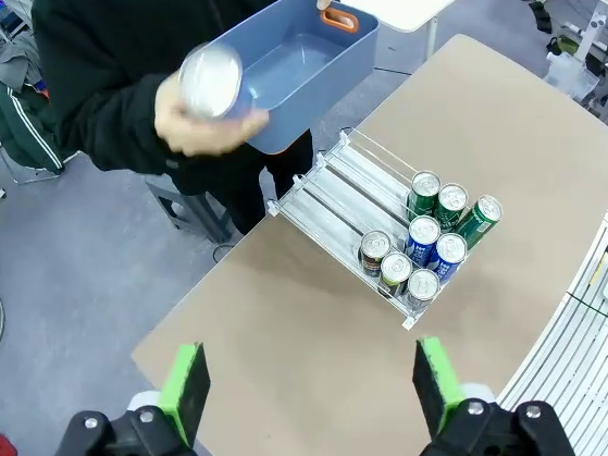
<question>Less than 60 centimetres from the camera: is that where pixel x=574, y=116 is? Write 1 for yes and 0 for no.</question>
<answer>0</answer>
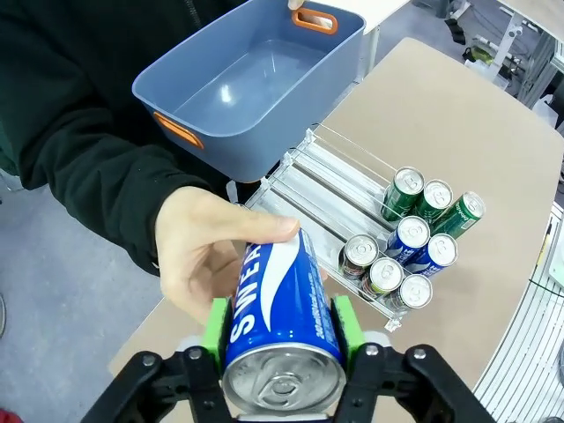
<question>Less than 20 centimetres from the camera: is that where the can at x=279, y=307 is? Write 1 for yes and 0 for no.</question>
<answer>1</answer>
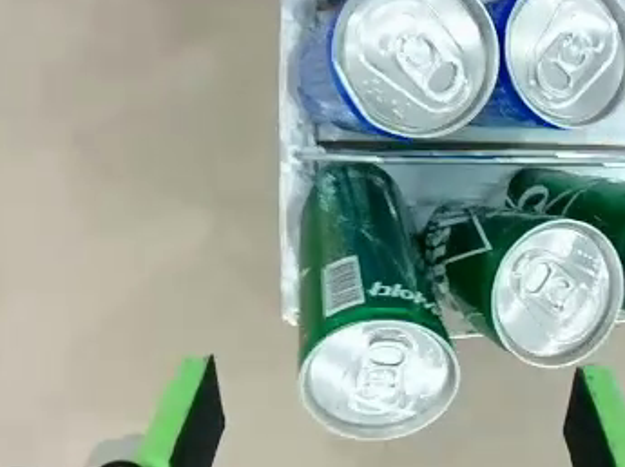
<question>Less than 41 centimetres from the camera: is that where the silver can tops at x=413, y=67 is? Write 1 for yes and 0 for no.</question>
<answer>1</answer>
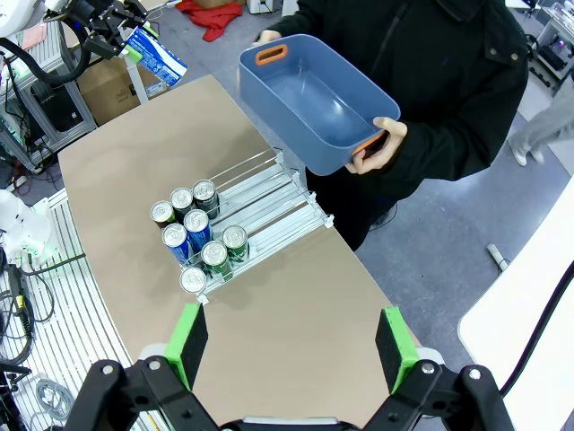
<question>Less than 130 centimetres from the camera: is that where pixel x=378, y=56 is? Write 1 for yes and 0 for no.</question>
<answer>1</answer>
